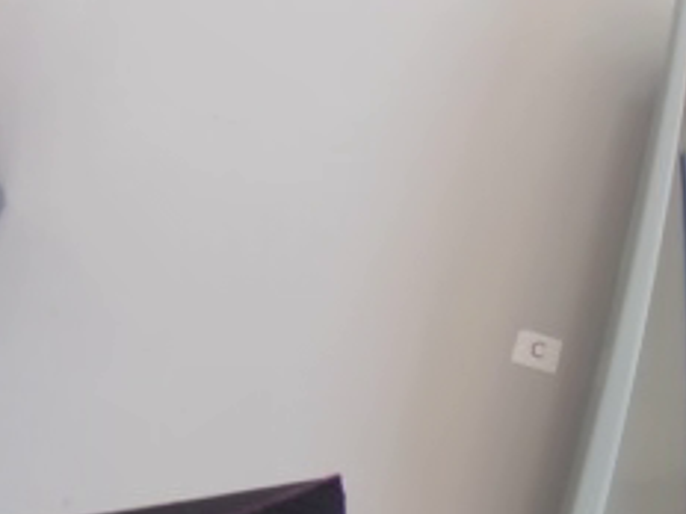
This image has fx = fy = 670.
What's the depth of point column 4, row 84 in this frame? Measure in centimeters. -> 35.0
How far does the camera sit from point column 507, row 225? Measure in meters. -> 0.287
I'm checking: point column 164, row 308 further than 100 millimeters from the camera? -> Yes.
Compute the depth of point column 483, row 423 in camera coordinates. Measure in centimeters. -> 24.4
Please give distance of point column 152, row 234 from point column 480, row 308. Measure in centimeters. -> 14.7
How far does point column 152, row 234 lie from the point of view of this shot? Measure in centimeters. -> 29.3
